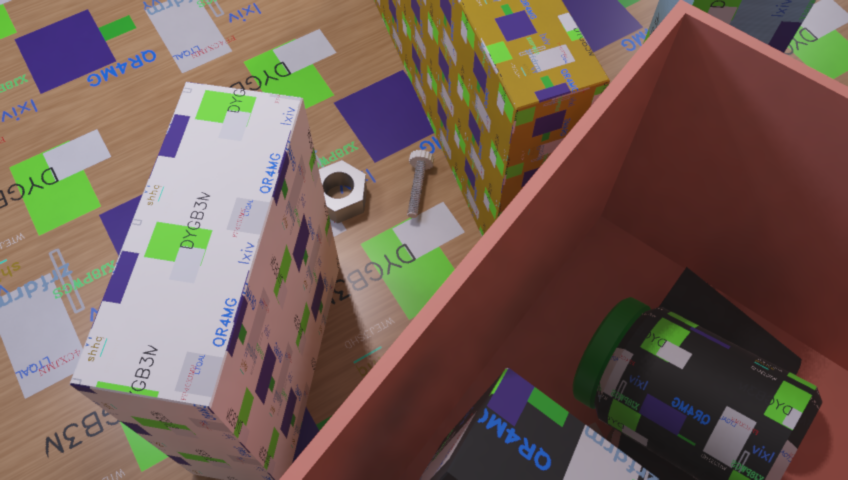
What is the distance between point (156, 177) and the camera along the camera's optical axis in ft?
1.250

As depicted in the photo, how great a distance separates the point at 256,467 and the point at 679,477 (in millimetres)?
252

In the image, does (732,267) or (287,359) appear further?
(732,267)

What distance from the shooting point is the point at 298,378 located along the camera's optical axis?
0.496 metres

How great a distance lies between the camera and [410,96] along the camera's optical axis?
654 mm

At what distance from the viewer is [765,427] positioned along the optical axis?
0.395 m

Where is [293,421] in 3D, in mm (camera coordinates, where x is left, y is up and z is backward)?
(83, -116, -501)

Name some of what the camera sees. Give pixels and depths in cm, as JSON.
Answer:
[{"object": "jar", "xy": [693, 395], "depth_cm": 41.2}, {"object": "box", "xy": [219, 289], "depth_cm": 35.4}]

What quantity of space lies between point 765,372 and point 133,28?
57.4cm

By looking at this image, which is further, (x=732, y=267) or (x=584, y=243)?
(x=584, y=243)

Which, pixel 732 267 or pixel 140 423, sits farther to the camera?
pixel 732 267

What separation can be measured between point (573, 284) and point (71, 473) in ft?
1.200

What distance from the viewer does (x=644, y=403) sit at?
424 mm

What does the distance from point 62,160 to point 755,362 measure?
1.722 ft

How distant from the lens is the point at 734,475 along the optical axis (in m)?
0.403

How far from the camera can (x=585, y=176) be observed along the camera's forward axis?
1.439 ft

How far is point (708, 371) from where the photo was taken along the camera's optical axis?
0.415m

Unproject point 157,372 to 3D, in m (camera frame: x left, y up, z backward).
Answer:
(0.114, -0.057, -0.336)
